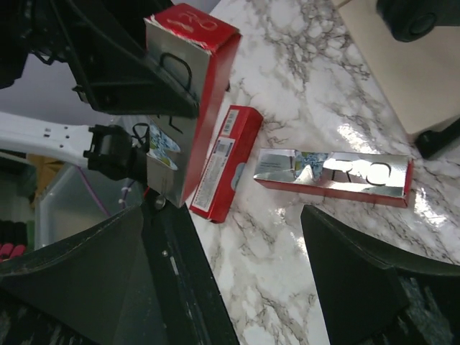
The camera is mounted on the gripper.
how long is the box at (376, 179) actually, not in the image
Answer in cm.
Answer:
about 18.5cm
Set the gripper width for the box at (376, 179): how wide is it, in cm?
Answer:
about 5.5cm
